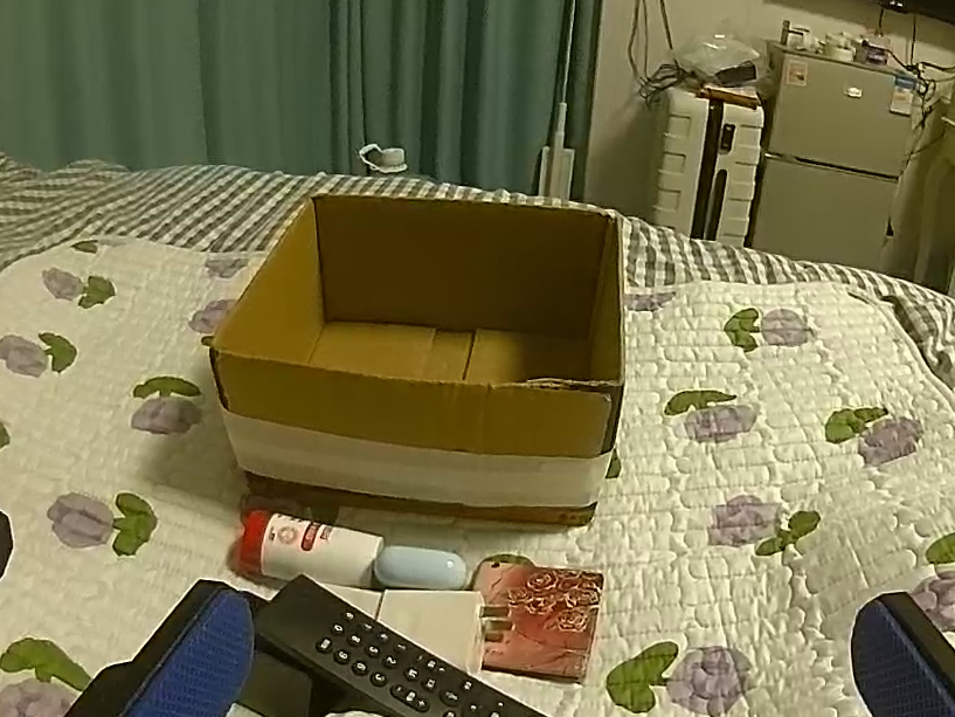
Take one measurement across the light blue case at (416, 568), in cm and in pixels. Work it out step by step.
Actual size ~ 4.8 cm
Endpoints: (374, 566), (467, 571)
Apparent size = sqrt((467 - 374)**2 + (571 - 566)**2) = 93 px
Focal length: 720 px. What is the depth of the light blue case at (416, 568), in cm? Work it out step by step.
Distance = focal length * actual size / apparent size = 720 * 4.8 / 93 = 37.2 cm
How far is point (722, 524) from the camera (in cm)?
41.5
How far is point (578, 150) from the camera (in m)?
2.355
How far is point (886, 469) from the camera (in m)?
0.414
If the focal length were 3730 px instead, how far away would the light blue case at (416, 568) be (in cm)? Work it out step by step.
Distance = focal length * actual size / apparent size = 3730 * 4.8 / 93 = 192.5 cm
